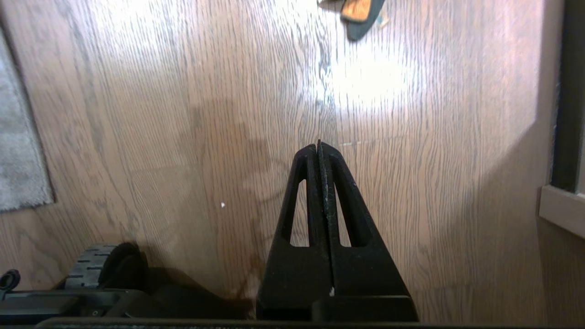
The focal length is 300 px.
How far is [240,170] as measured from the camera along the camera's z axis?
0.52m

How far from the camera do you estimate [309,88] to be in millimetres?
490

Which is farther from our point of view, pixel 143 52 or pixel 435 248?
pixel 435 248

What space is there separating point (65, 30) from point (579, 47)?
810 millimetres

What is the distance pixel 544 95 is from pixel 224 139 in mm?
547

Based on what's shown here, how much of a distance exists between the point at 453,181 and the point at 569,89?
0.744 feet

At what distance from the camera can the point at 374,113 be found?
1.635 feet

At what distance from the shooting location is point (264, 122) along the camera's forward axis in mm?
503

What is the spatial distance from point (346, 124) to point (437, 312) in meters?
0.42

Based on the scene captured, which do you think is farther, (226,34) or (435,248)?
(435,248)

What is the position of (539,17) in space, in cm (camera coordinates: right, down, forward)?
(40.0, -23.2, 46.3)

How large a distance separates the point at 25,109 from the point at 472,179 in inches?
30.65

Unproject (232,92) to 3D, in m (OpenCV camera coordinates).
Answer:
(-0.097, -0.117, 0.493)

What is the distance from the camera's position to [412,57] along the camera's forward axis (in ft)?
1.58

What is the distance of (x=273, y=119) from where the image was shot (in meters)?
0.50

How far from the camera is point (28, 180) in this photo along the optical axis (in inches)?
20.08

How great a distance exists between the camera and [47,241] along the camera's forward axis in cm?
55.4

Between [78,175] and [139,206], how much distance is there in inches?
4.68

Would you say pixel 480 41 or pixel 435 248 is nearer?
pixel 480 41

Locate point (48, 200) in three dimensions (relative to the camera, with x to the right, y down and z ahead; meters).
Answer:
(-0.436, 0.070, 0.527)

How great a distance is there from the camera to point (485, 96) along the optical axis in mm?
486
